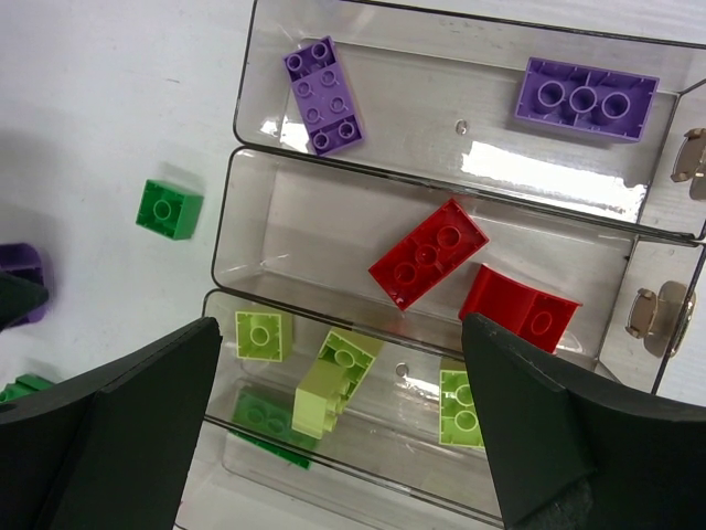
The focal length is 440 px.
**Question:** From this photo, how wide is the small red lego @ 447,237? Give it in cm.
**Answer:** 3.1

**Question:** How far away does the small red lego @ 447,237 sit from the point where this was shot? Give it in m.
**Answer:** 0.246

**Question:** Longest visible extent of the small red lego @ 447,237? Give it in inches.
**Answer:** 2.5

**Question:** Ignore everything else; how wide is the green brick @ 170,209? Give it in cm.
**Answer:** 3.7

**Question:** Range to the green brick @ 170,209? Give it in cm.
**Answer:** 28.5

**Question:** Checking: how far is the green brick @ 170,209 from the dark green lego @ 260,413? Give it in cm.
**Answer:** 14.4

